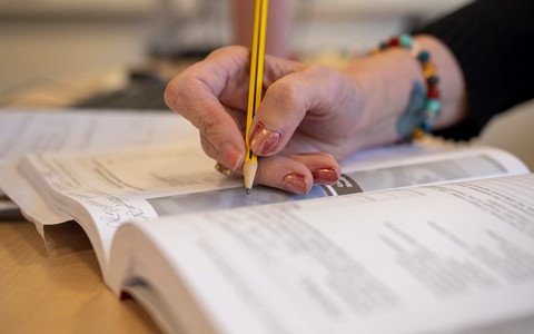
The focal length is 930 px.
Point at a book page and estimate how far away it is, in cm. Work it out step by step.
Location: (204, 185)
Edge pixels: (33, 185), (507, 168)
Apparent size = sqrt((507 - 33)^2 + (185 - 168)^2) = 474 px
Real size ≈ 24.2 cm
Distance from the camera = focal length * real size / apparent size = 930 * 24.2 / 474 = 47.5 cm
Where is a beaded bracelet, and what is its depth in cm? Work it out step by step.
Location: (429, 80)
Edge pixels: (404, 33), (431, 129)
Apparent size = sqrt((431 - 404)^2 + (129 - 33)^2) = 100 px
Real size ≈ 6.2 cm
Distance from the camera = focal length * real size / apparent size = 930 * 6.2 / 100 = 57.7 cm
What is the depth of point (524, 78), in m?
0.61
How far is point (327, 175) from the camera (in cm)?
45.1
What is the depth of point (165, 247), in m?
0.35
